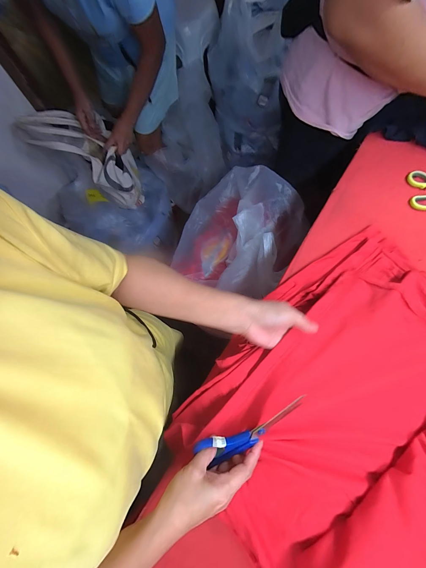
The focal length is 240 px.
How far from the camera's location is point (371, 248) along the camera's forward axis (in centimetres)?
45.9

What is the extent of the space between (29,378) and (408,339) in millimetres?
488

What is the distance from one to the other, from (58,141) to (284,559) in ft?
3.981

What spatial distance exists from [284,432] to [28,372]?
0.336 m

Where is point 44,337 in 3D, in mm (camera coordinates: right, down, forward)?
(-136, 43, 190)

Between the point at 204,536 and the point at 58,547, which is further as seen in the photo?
the point at 204,536

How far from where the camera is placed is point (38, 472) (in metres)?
0.170

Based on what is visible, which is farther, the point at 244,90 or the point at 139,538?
the point at 244,90

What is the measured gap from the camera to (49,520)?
0.172 m

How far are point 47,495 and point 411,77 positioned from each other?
74.4 centimetres

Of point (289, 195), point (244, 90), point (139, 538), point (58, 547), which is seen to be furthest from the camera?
point (244, 90)

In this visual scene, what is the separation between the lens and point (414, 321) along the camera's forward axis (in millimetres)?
381

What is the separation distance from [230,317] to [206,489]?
210 millimetres

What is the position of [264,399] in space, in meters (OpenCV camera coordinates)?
(0.079, 0.177, 0.361)

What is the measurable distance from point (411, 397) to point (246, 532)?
310 mm

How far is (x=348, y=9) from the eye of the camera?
0.341 m

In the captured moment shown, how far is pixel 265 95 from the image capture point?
1047 mm

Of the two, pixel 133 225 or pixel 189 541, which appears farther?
pixel 133 225

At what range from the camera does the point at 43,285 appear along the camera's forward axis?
0.204 metres

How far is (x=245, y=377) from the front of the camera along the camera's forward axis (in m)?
0.377

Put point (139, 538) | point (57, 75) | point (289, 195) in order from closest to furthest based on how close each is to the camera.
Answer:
point (139, 538), point (289, 195), point (57, 75)

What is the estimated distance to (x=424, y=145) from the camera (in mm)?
530

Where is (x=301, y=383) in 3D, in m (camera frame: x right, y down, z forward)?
(0.136, 0.153, 0.364)
